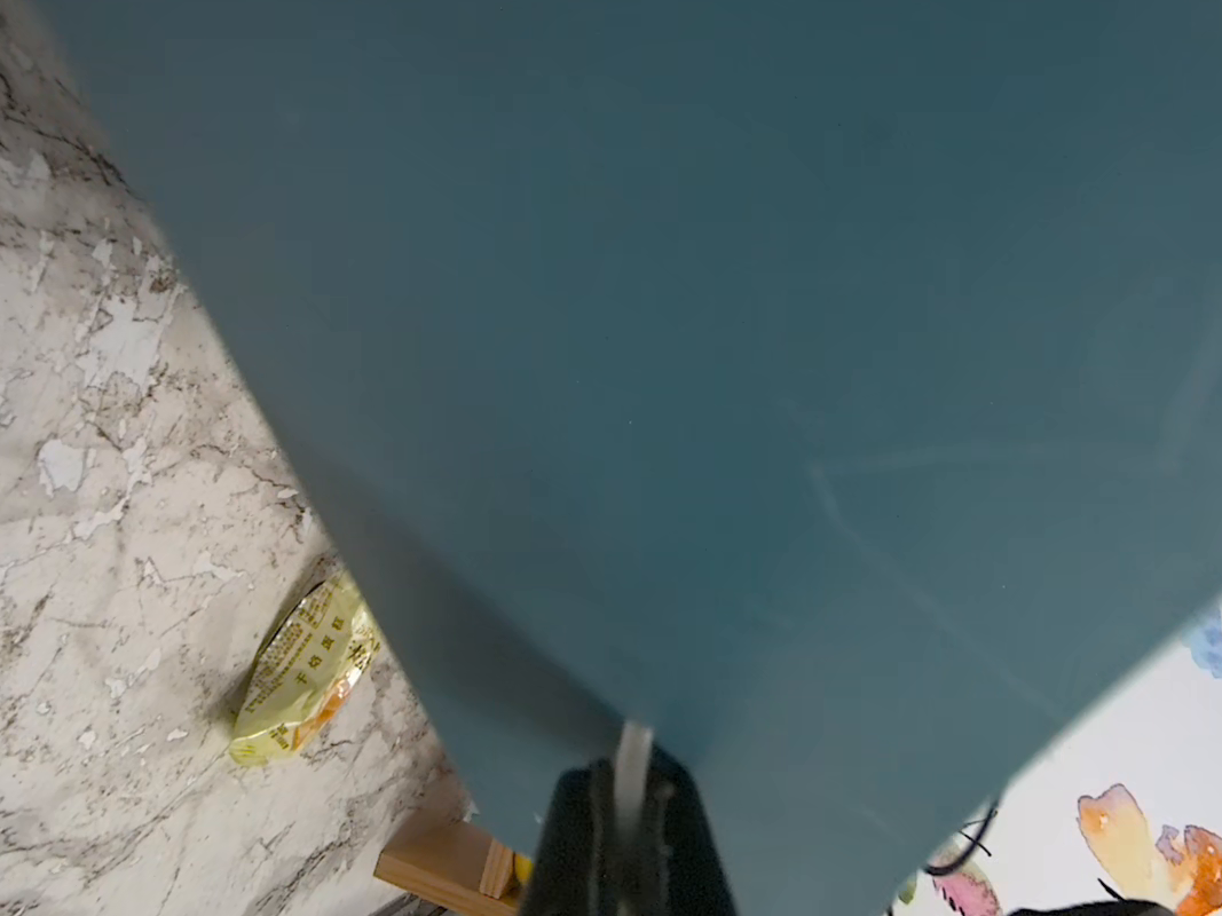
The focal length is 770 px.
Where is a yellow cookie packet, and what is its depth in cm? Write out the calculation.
Location: (325, 638)
Edge pixels: (262, 647), (343, 703)
Apparent size = √((343 - 262)² + (703 - 647)²) = 98 px
Real size ≈ 3.7 cm
Distance = focal length · real size / apparent size = 770 · 3.7 / 98 = 29.1 cm
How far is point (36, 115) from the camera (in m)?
0.183
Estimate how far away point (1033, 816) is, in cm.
58.0
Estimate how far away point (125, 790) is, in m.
0.250
